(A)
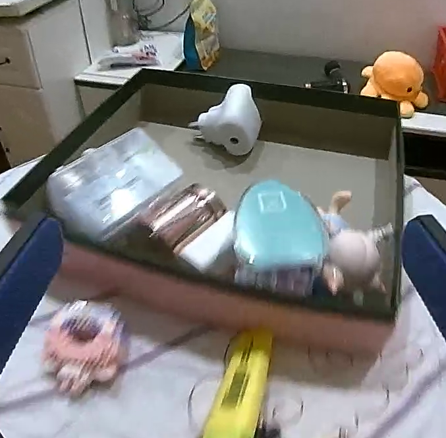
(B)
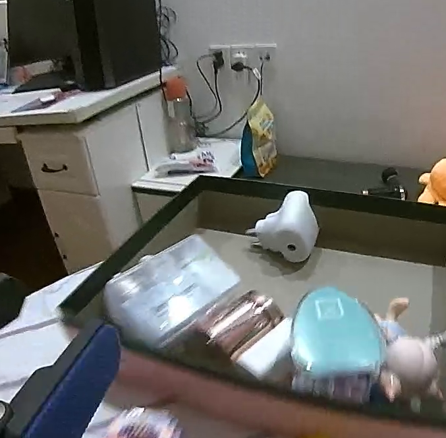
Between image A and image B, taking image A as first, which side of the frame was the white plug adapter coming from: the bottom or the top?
the top

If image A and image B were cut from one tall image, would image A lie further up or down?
down

